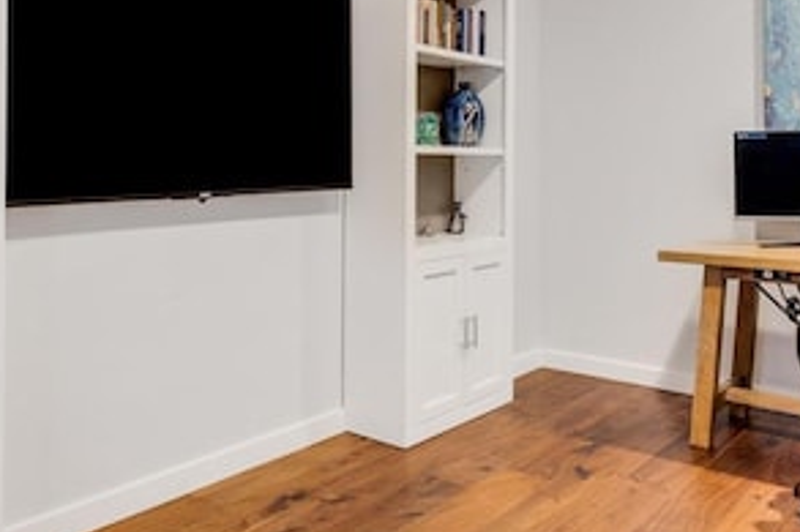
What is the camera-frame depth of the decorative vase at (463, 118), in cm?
356.6
